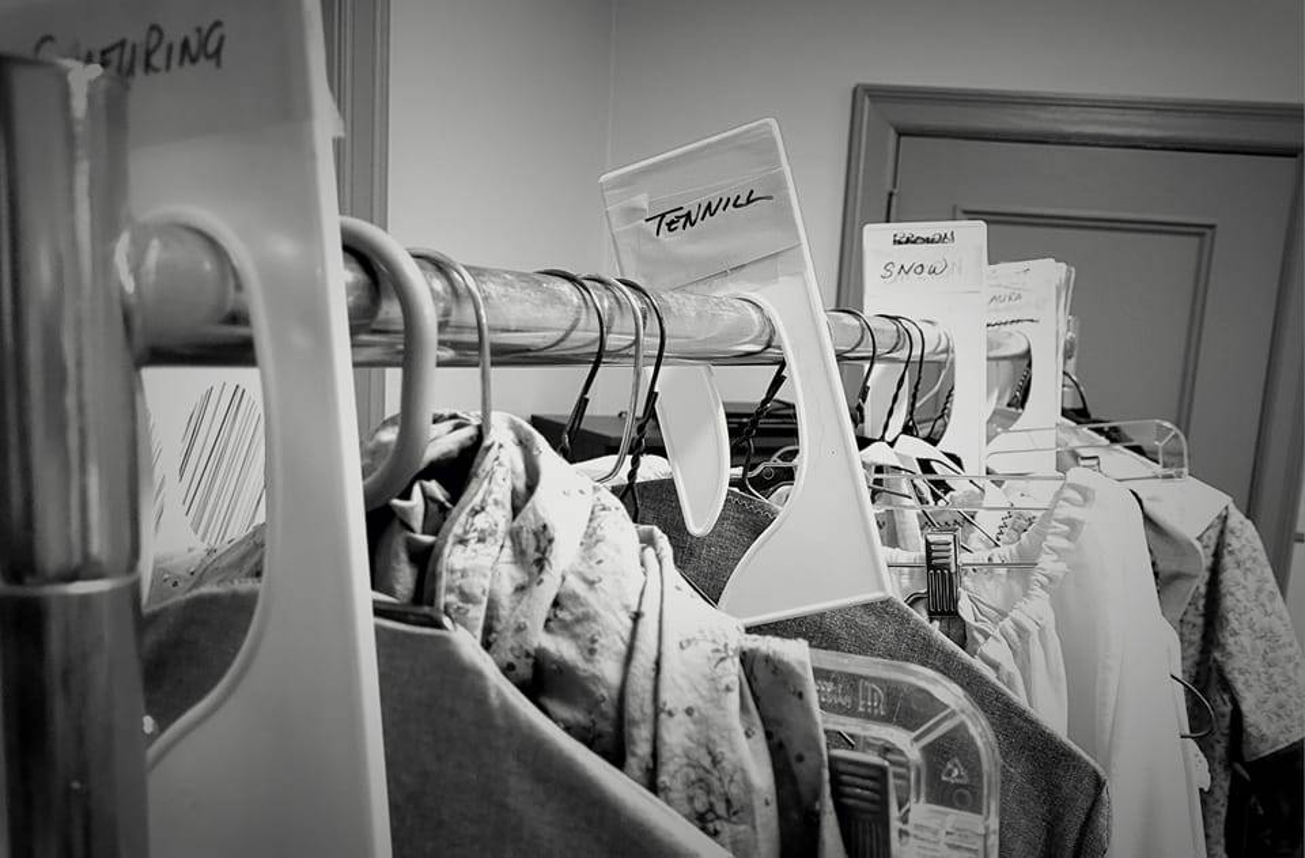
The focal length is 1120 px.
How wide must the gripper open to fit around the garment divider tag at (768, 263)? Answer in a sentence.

The breadth of the garment divider tag at (768, 263) is about 11.1 centimeters.

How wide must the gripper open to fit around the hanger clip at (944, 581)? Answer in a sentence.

The breadth of the hanger clip at (944, 581) is about 2.4 centimeters.

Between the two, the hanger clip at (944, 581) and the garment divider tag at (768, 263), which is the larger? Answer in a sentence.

Comparing the hanger clip at (944, 581) and the garment divider tag at (768, 263), the one that measures more along its longest axis is the garment divider tag.

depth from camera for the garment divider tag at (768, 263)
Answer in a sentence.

The photo places the garment divider tag at (768, 263) at a depth of 72.9 centimeters.

